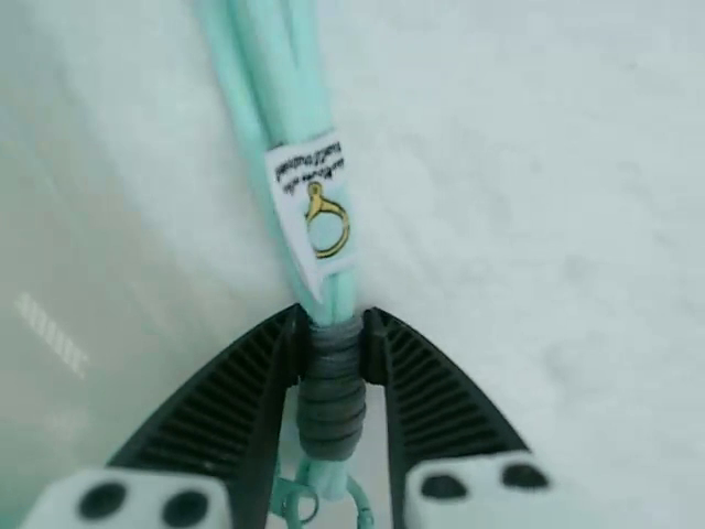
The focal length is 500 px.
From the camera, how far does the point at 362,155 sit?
0.119 meters

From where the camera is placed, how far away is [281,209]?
4.31 inches

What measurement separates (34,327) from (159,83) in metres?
0.078

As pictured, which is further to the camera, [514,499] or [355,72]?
[355,72]

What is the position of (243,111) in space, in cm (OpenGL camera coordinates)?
(-2.6, 3.4, -10.9)

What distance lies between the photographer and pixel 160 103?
118 mm

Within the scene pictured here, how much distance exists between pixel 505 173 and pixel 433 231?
2.2 centimetres

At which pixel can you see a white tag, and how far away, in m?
[314,197], 0.112 m

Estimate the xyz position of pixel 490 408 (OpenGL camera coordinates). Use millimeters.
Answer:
(24, -27, -95)

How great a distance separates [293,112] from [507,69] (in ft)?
0.158

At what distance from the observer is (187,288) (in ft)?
0.433

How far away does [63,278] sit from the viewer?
13.4 cm

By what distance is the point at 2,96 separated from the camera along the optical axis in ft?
0.392

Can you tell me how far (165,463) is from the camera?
0.082 metres

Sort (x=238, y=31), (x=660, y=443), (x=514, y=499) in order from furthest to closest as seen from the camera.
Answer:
(x=660, y=443) → (x=238, y=31) → (x=514, y=499)

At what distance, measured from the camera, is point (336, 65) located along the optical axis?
113mm

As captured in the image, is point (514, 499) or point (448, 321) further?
point (448, 321)
